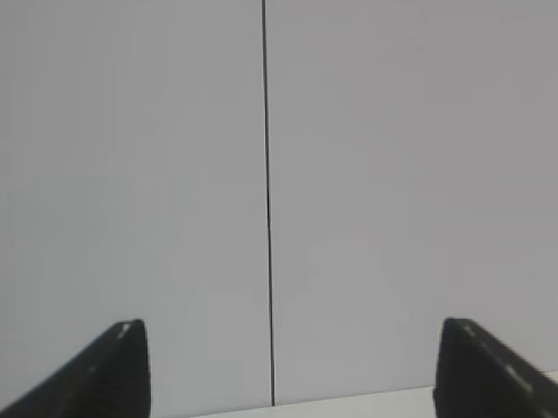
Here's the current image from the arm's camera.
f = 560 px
I'd like the distance from the camera to point (137, 359). Answer in mm. No need to be exact.
Close to 110 mm.

I'd like the distance from the camera to point (166, 153). Answer in mm. No need to be exact.
Close to 589 mm.

I'd like the distance from the camera to point (380, 246). Answer in mm. No need to be exact.
Close to 663 mm.

I'd like the distance from the camera to point (324, 396). Answer in mm. No need to be exact.
Close to 708 mm.

I'd like the distance from the camera to point (132, 383). Answer in mm. No need to be exact.
Close to 107 mm.

I'd like the distance from the camera to point (223, 93). Answer in mm. No need to be exact.
Close to 582 mm.

